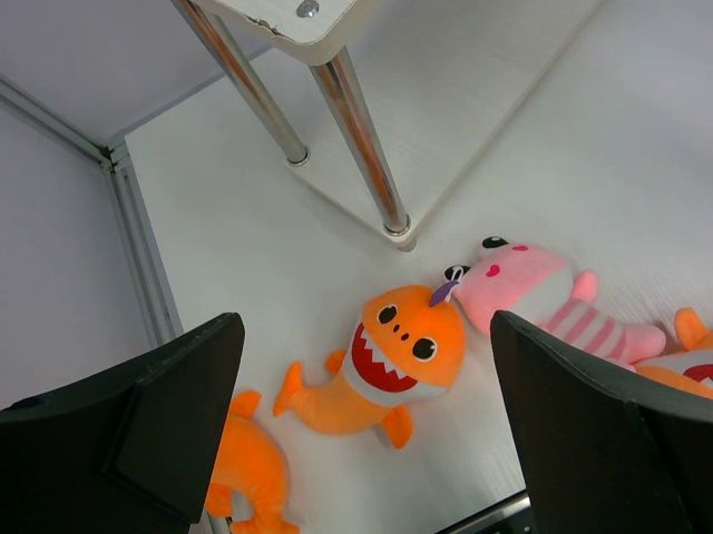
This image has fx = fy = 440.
- Teleop check — nudging the hand 40 cm forward, would it still be short of the pink plush located at 528,280?
(a) No (b) Yes
- a
- State the lateral offset of the shelf leg located at 204,22 with respect to the gripper tips.
(a) 13 cm left (b) 13 cm right
- a
- How far is the shelf leg located at 204,22 beyond where the jaws currently end, along the gripper axis?
(a) 27 cm (b) 14 cm
- a
- left or right to line up w/ the pink plush located at 528,280?
(a) right (b) left
- a
- In order to align with the toy located at 402,358, should the arm translate left or right?
(a) left (b) right
- b
- With 30 cm more along my pointing direction, would I still be short of the toy located at 402,358?
(a) No (b) Yes
- a
